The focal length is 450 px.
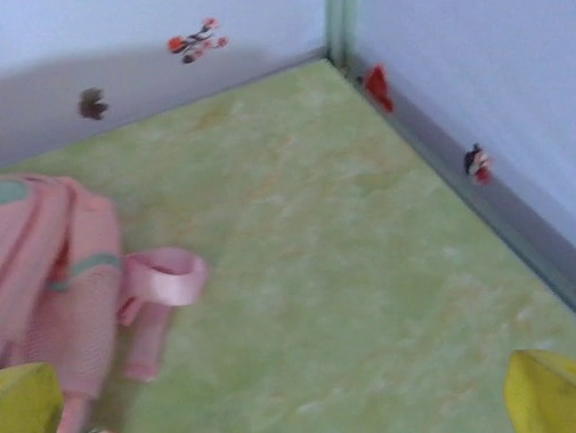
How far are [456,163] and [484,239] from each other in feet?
0.41

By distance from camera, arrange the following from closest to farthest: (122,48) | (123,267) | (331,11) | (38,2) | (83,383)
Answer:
(83,383) < (123,267) < (38,2) < (122,48) < (331,11)

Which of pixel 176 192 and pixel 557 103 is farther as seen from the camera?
pixel 176 192

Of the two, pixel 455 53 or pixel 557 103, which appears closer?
pixel 557 103

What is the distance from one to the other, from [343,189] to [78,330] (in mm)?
258

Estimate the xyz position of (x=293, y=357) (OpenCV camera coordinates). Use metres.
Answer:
(0.004, 0.103, 0.330)

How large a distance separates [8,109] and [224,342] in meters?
0.34

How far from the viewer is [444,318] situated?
1.126ft

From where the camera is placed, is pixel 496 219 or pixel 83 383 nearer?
pixel 83 383

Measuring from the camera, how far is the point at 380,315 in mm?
347

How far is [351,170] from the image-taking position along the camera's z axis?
441mm

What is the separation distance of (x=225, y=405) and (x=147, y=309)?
0.10 metres

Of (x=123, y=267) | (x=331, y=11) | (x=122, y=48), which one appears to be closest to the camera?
(x=123, y=267)

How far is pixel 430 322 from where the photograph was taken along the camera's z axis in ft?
1.12

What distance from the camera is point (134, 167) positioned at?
0.46 m

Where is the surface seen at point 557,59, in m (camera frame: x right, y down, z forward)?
(0.202, -0.117, 0.334)

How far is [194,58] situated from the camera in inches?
20.13

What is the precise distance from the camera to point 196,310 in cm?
35.6

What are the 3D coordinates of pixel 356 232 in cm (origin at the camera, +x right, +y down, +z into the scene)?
(6.0, 1.4, 39.6)

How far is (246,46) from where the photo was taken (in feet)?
1.75

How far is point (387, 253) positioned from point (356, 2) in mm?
324

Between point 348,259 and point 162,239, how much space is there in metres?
0.17

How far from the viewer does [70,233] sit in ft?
1.11
